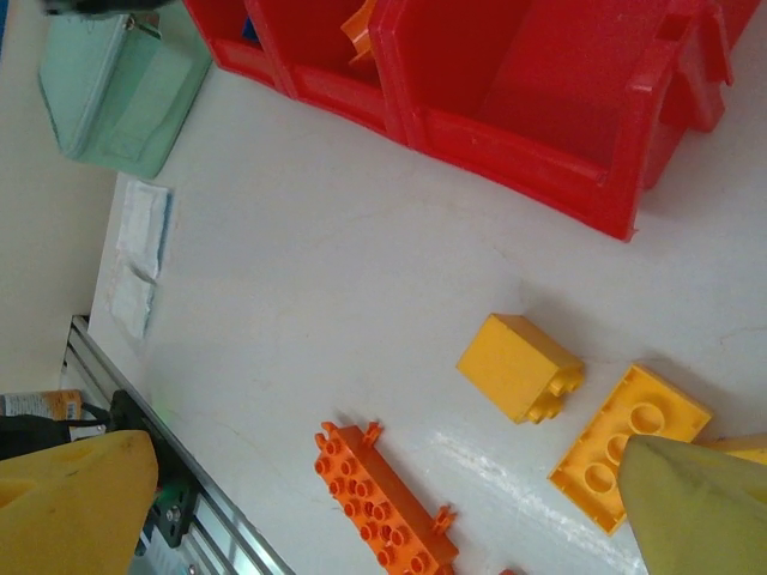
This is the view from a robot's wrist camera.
Imagine showing someone this image flipped left-to-right; which object would they see farther right, the yellow cube at (519, 365) or the long orange brick at (386, 509)?
the long orange brick
For someone standing opposite the camera and facing it, is the long orange brick at (386, 509) to their right or left of the yellow cube at (519, 365)?
right
